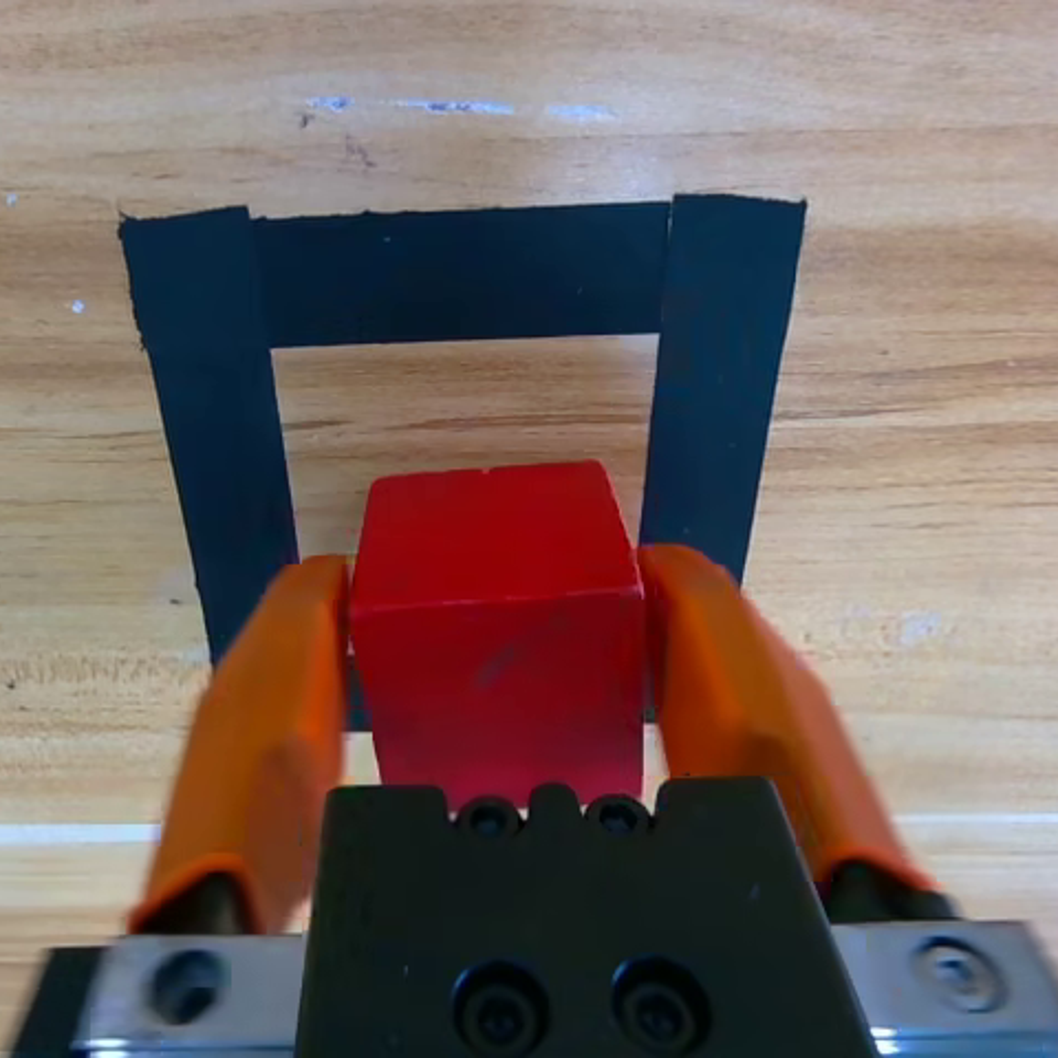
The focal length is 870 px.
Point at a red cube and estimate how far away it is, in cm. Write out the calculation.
Location: (499, 594)
Edge pixels: (354, 645), (642, 626)
Size in pixels = √((642 − 354)² + (645 − 626)²) = 289 px
Physical size ≈ 3.9 cm
Depth = focal length × physical size / size in pixels = 870 × 3.9 / 289 = 11.7 cm
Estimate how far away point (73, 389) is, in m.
0.144
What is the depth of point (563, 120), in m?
0.122
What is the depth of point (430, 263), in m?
0.133
